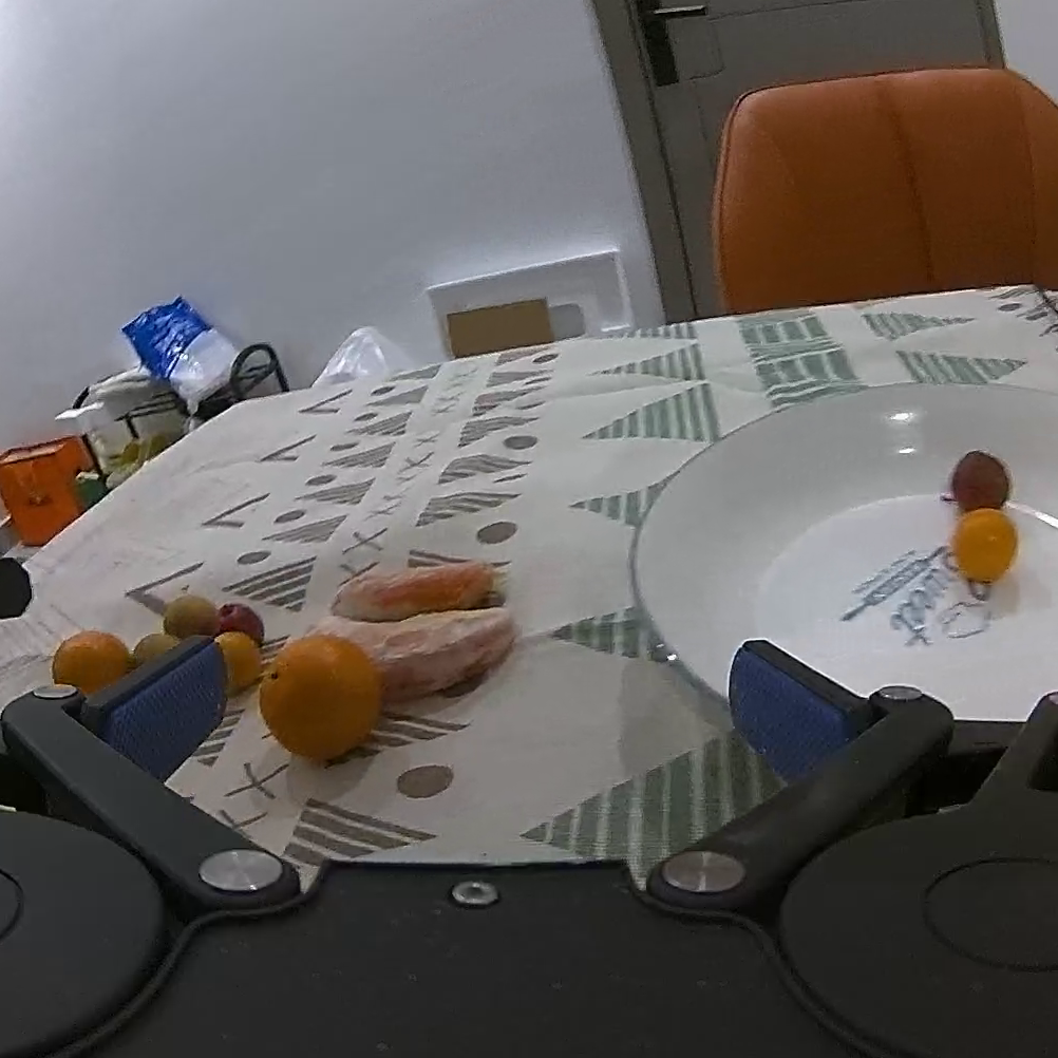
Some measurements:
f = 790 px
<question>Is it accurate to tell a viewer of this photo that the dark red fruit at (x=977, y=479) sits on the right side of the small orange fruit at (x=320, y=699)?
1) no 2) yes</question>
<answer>2</answer>
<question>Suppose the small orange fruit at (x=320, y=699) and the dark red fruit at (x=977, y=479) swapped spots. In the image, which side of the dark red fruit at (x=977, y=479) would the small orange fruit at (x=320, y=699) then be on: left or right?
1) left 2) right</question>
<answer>2</answer>
